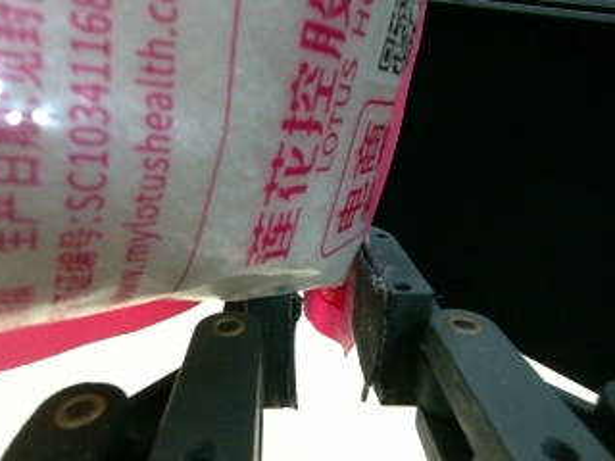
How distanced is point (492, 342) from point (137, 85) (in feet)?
0.207

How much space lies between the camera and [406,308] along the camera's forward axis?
0.246 ft

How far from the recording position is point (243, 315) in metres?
0.071

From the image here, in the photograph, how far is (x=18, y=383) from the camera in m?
0.176

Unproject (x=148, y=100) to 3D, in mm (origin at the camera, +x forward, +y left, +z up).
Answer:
(47, 18, 15)

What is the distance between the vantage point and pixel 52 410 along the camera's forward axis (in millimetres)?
54

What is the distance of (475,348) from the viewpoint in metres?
0.066

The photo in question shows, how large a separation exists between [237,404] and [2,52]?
47mm

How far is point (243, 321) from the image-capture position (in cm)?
7.0

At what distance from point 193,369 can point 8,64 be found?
0.043m

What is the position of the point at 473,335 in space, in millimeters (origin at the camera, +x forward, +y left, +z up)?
(70, -27, -17)

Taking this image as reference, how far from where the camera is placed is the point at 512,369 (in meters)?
0.061

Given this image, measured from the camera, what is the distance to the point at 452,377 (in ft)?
0.204

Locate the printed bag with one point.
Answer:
(118, 145)
